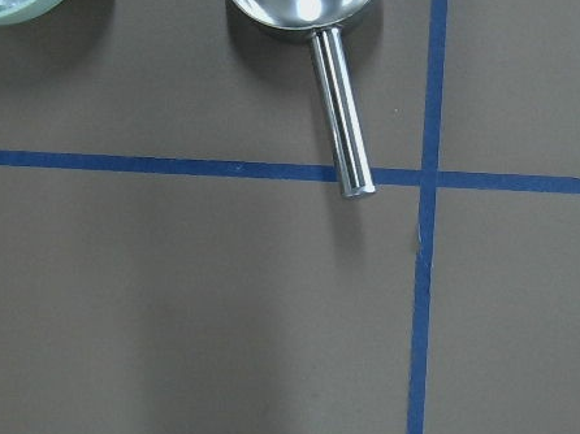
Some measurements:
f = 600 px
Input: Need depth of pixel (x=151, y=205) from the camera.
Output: About 38.0 cm
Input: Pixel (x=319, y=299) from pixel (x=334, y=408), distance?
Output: About 6.8 cm
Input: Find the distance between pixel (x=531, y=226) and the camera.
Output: About 36.7 cm
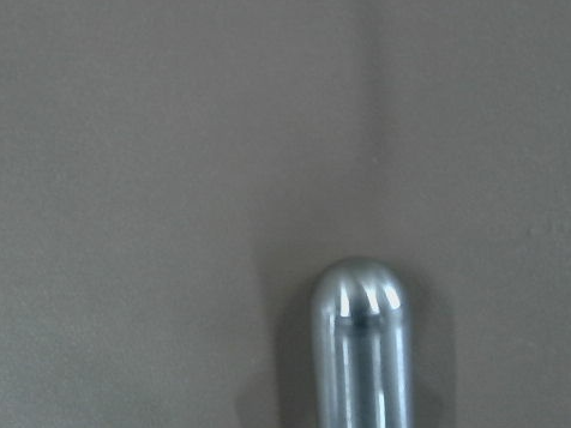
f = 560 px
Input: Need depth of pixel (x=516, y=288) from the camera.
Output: About 14.8 cm
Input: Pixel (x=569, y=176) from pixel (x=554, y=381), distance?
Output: About 6.0 cm
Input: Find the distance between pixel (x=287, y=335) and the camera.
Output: About 15.3 cm
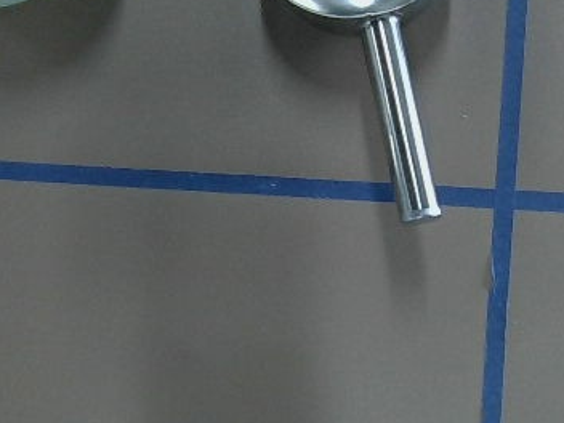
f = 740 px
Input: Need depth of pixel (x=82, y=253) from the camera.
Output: About 39.4 cm
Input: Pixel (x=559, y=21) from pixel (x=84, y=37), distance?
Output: About 24.7 cm
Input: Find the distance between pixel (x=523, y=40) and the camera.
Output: About 37.3 cm
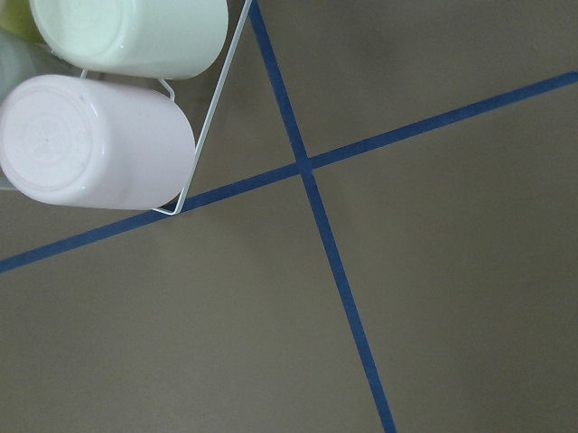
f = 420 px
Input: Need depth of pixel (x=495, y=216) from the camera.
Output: About 34.4 cm
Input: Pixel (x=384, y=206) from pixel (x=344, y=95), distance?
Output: About 9.6 cm
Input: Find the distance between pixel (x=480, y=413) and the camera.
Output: About 35.3 cm
